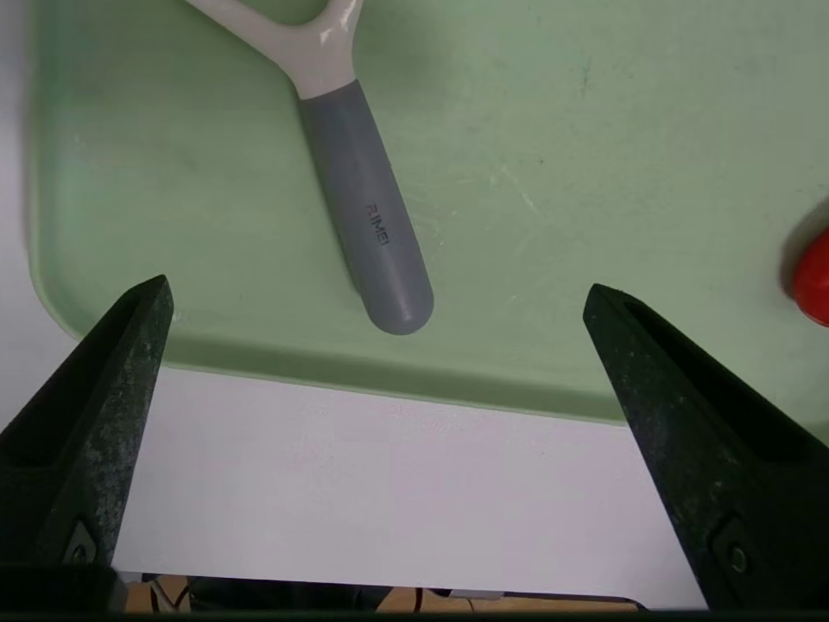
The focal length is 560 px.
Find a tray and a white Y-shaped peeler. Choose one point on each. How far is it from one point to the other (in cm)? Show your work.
Tray: pixel (623, 136), depth: about 18.6 cm
White Y-shaped peeler: pixel (309, 48), depth: about 14.9 cm
Gap across the image: about 10.5 cm
Depth gap = 18.6 - 14.9 = 3.7 cm
Distance = sqrt(gap across the image^2 + depth gap^2) = sqrt(10.5^2 + 3.7^2) = 11.1 cm
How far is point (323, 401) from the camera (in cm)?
23.1
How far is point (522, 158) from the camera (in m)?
0.186
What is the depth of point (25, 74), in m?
0.157
